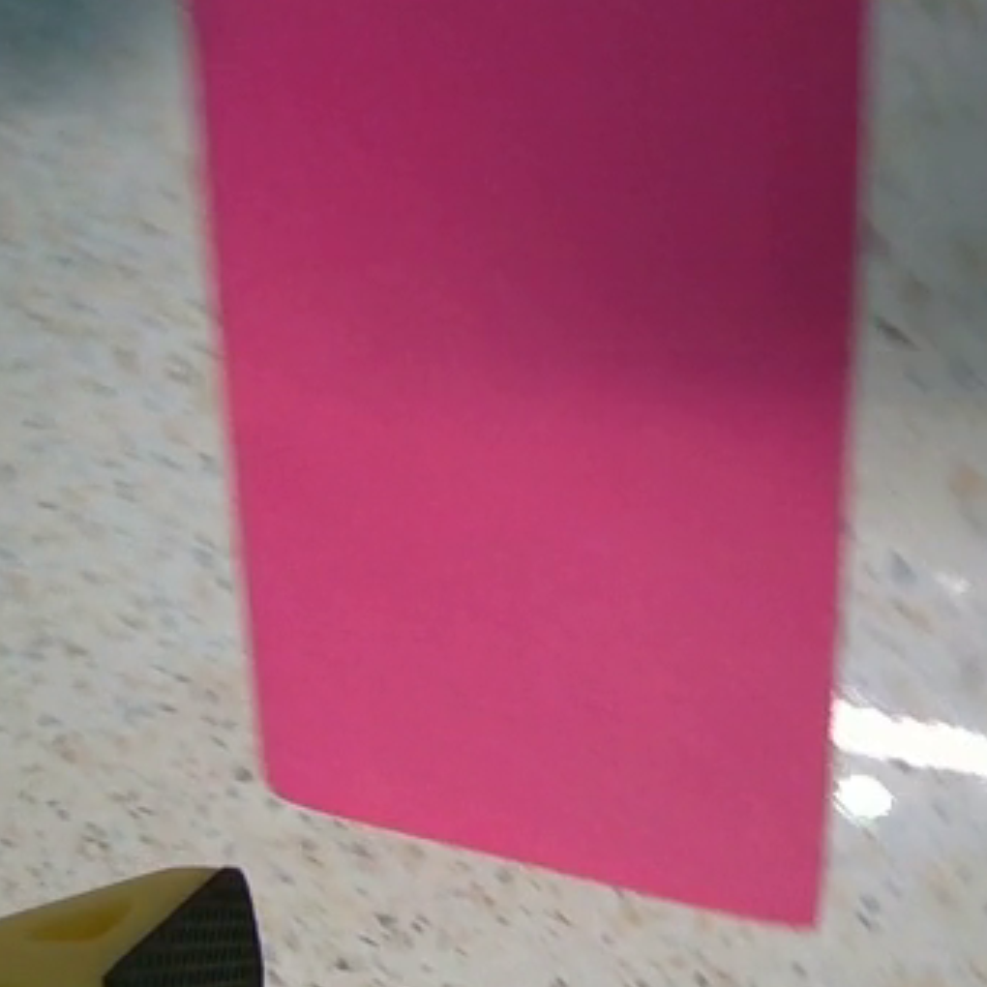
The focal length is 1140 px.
Tell the distance of the fingers tips to the pink sheet near (529, 42). I need it in inches. Format: JSON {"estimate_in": 4.2}
